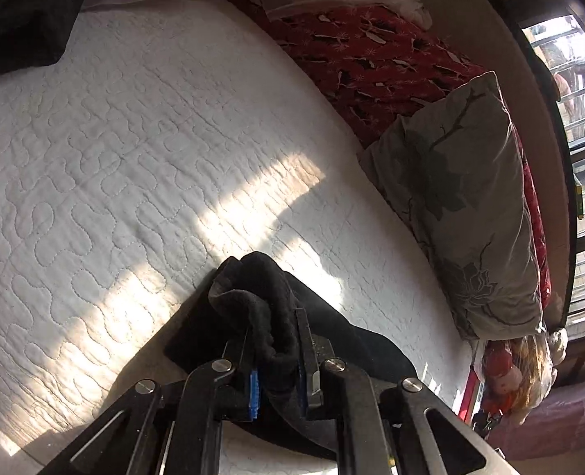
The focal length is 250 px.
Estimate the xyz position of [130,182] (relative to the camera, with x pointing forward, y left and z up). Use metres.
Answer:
(0.148, 0.113, 0.040)

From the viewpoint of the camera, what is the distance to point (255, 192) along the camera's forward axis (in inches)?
8.78

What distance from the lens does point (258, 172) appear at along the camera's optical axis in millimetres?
232

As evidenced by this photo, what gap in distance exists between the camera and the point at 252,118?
0.248 m

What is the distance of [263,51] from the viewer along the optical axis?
0.311 meters

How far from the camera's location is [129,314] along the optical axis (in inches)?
5.10

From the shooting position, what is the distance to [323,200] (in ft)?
0.923

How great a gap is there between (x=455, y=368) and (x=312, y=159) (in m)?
0.617

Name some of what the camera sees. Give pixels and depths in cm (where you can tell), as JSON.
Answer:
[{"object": "mattress", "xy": [125, 146], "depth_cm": 15.3}, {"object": "window", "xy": [584, 146]}, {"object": "red patterned blanket", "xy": [371, 60], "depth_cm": 33.9}, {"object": "pants", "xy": [257, 277]}, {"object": "grey flowered pillow", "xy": [465, 204], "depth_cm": 33.7}]

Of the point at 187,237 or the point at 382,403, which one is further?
the point at 187,237

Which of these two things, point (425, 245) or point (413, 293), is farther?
point (425, 245)

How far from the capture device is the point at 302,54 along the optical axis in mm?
373

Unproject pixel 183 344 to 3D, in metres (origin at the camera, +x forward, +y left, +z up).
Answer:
(0.148, 0.073, -0.072)

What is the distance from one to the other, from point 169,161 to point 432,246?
0.475m

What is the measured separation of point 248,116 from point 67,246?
21.2 centimetres

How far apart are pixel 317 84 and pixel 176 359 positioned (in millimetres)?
473

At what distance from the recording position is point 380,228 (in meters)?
0.354

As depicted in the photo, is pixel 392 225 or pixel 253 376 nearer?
pixel 253 376
